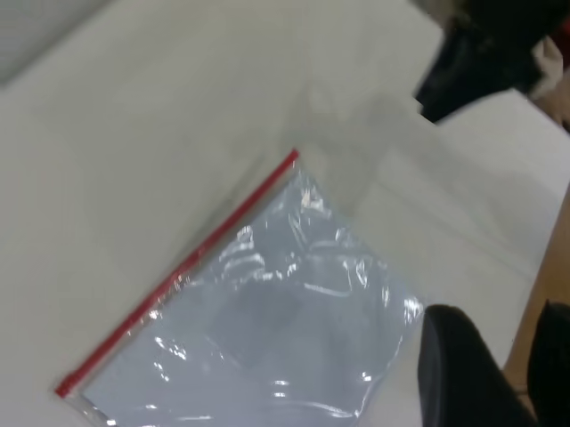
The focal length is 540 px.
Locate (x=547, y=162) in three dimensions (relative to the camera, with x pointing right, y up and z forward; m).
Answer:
(0.364, 0.082, 0.783)

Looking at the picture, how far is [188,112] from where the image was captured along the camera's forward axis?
0.59 m

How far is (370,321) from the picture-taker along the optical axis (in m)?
0.59

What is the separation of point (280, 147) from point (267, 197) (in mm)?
64

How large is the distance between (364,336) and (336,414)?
0.09 m

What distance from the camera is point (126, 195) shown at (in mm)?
535

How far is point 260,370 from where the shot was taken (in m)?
0.53

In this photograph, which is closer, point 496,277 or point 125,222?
point 125,222

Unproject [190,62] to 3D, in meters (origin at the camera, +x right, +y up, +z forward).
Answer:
(-0.112, 0.176, 0.612)

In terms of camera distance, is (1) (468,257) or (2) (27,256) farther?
(1) (468,257)

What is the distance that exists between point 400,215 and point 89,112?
0.36 metres

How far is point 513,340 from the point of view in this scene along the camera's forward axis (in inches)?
25.43

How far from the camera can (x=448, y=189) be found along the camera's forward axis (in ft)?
2.28

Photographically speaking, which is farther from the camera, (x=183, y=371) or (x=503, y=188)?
(x=503, y=188)

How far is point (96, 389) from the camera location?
479 mm

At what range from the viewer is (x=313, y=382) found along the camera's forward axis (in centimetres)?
54.9

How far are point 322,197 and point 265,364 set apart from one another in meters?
0.20

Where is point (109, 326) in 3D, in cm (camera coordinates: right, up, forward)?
(-16.3, -9.6, 49.5)

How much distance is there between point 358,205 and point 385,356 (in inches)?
6.80

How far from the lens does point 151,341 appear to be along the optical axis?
510 millimetres

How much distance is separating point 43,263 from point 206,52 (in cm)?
29.4
